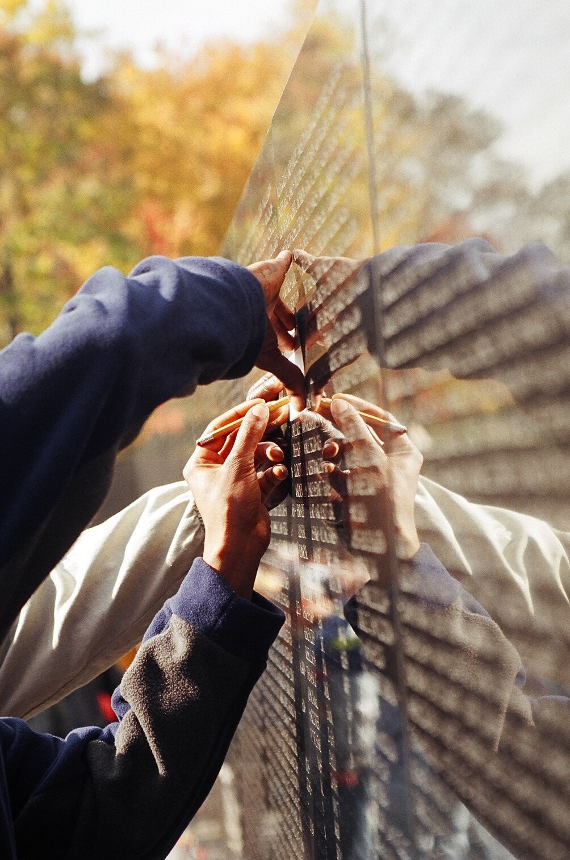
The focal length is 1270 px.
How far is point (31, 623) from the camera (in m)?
1.204
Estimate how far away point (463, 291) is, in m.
0.712
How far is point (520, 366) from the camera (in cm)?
67.1
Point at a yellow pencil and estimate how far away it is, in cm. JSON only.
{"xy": [237, 423], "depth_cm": 110.4}
